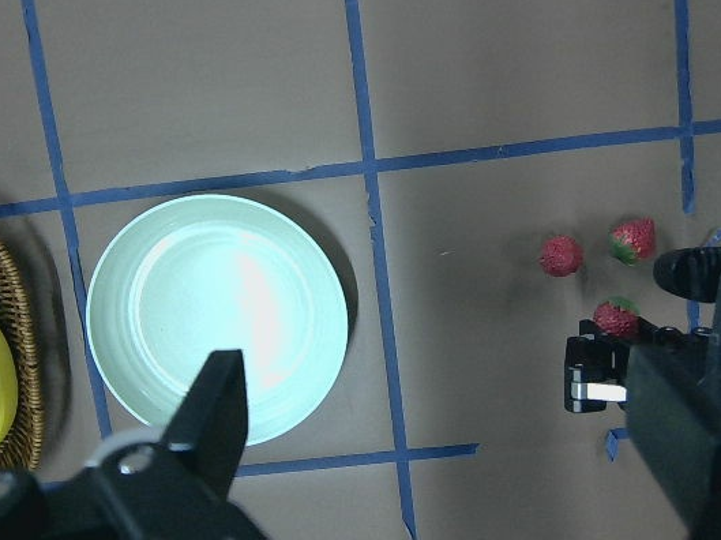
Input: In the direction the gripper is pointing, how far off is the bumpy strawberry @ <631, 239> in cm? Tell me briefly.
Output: 30.4 cm ahead.
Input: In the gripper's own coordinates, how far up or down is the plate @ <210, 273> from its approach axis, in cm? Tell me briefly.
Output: It's 7.8 cm down in the gripper's frame.
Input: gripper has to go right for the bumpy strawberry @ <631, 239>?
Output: Yes
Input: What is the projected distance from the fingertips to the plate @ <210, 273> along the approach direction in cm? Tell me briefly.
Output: 32.1 cm from the fingertips.
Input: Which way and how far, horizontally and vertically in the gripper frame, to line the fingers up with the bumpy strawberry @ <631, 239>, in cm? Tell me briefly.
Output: It's 15.7 cm to the right and 4.5 cm down.
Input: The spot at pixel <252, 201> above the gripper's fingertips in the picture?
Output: Yes.
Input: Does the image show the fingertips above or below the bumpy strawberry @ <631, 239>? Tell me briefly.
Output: In the image, the fingertips are below the bumpy strawberry @ <631, 239>.
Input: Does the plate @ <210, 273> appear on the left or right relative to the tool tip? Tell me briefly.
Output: Looks like left.
